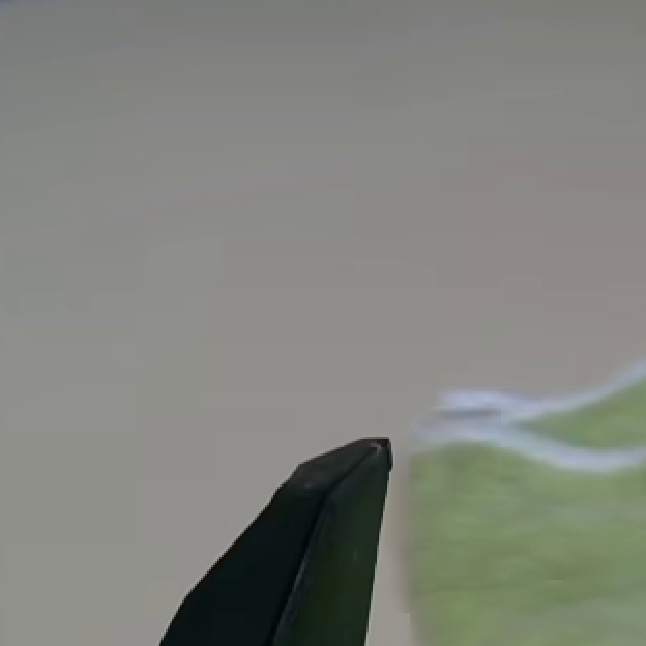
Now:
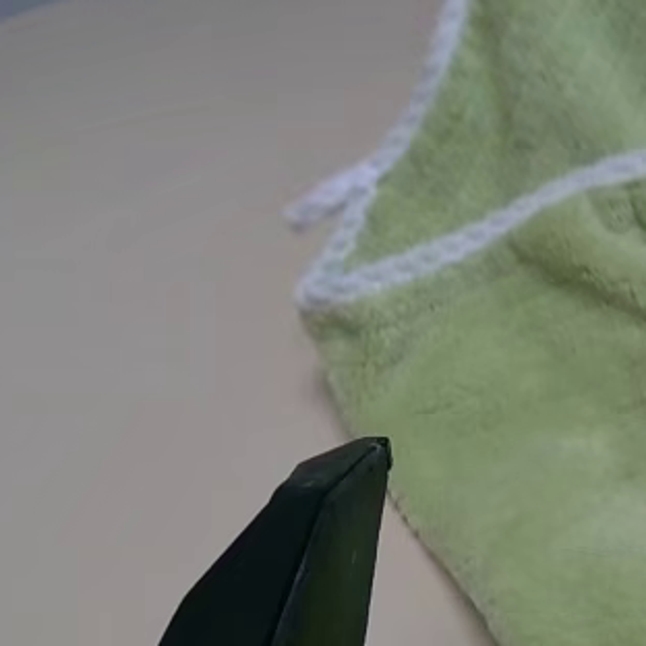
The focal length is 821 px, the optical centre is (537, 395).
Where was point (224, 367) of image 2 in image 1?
[314, 334]
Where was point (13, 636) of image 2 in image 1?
[70, 547]
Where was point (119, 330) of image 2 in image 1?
[224, 278]
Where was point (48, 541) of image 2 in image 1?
[120, 465]
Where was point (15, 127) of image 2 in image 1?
[171, 67]
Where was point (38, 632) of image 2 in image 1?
[93, 549]
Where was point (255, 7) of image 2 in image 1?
out of view
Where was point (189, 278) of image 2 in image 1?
[299, 242]
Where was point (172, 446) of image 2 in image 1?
[250, 400]
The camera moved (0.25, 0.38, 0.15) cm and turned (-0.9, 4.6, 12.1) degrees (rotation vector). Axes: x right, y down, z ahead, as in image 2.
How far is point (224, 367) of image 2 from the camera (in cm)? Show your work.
Same point in image 1: (314, 334)
Lens distortion: small
Corrected for the turn = (314, 334) rotated by (0.9, -4.6, -12.1) degrees = (232, 376)
Shift in y = 376 - 367 = 9 px, too small to triangulate
Depth by eye ~ 33.9 cm
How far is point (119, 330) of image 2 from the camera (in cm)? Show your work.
Same point in image 1: (224, 278)
Lens distortion: small
Corrected for the turn = (224, 278) rotated by (0.9, -4.6, -12.1) degrees = (126, 338)
Shift in y = 338 - 330 = 8 px, too small to triangulate
Depth by eye ~ 36.9 cm
